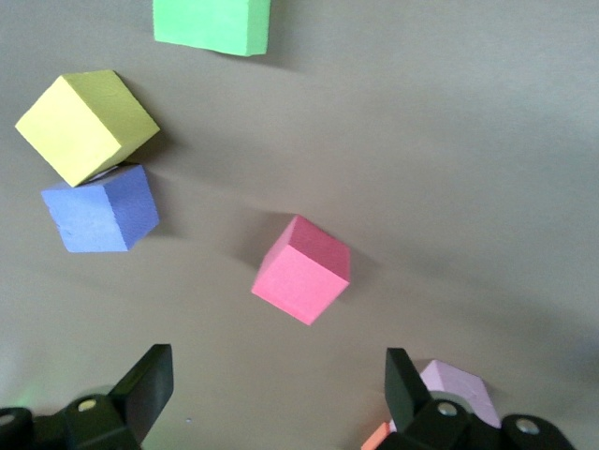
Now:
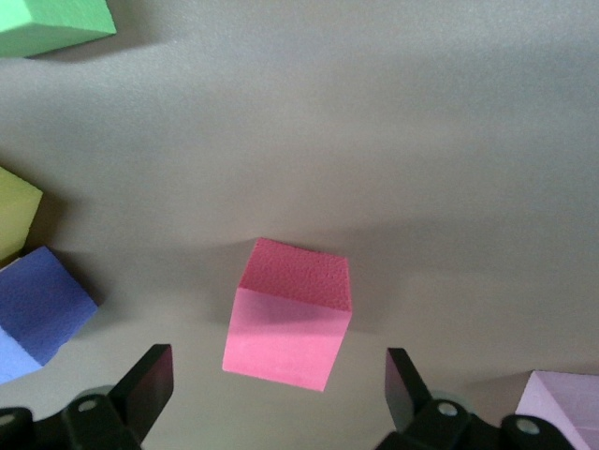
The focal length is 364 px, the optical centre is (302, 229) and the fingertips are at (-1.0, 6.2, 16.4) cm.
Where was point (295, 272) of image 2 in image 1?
[319, 246]
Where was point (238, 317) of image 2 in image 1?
[277, 261]
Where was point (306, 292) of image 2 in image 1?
[324, 261]
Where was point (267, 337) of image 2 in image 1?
[289, 281]
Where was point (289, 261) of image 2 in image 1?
[316, 237]
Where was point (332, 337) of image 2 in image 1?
[329, 295]
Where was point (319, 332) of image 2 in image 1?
[323, 288]
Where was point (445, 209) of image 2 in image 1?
[422, 238]
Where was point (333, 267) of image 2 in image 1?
[341, 251]
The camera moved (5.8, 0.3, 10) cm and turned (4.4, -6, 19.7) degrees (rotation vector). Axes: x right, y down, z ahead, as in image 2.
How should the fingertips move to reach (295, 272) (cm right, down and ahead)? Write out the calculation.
Same point in image 1: (319, 246)
Lens distortion: small
Corrected for the turn = (319, 246) rotated by (-4.4, 6, -19.7) degrees = (367, 261)
Disparity in x = 367 − 295 = 72 px
Pixels from centre = 367 − 302 = 65 px
Depth = (focal length × move right − pixels from centre × move ahead) ÷ disparity = (364 × 5.8 − 65 × 10) ÷ 72 = (2111.2 − 650) ÷ 72 = 1461.2 ÷ 72 = 20.3 cm
Right of the camera = (x − centre x) × depth ÷ focal length = (295 − 302) × 20.3 ÷ 364 = -0.4 cm
Down from the camera = (y − centre y) × depth ÷ focal length = (272 − 229) × 20.3 ÷ 364 = 2.4 cm
From the fingertips = (right, down, depth) − fingertips = (-0.4, 2.4, 20.3) − (-1.0, 6.2, 16.4) = (0.6, -3.8, 3.9) cm
Would the fingertips close on that exact spot? no
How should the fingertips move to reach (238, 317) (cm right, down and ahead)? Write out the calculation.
Same point in image 1: (277, 261)
Lens distortion: small
Corrected for the turn = (277, 261) rotated by (-4.4, 6, -19.7) degrees = (332, 289)
Disparity in x = 332 − 238 = 94 px
Pixels from centre = 332 − 302 = 30 px
Depth = (focal length × move right − pixels from centre × move ahead) ÷ disparity = (364 × 5.8 − 30 × 10) ÷ 94 = (2111.2 − 300) ÷ 94 = 1811.2 ÷ 94 = 19.3 cm
Right of the camera = (x − centre x) × depth ÷ focal length = (238 − 302) × 19.3 ÷ 364 = -3.4 cm
Down from the camera = (y − centre y) × depth ÷ focal length = (317 − 229) × 19.3 ÷ 364 = 4.7 cm
From the fingertips = (right, down, depth) − fingertips = (-3.4, 4.7, 19.3) − (-1.0, 6.2, 16.4) = (-2.4, -1.5, 2.9) cm
Would the fingertips close on that exact spot? no
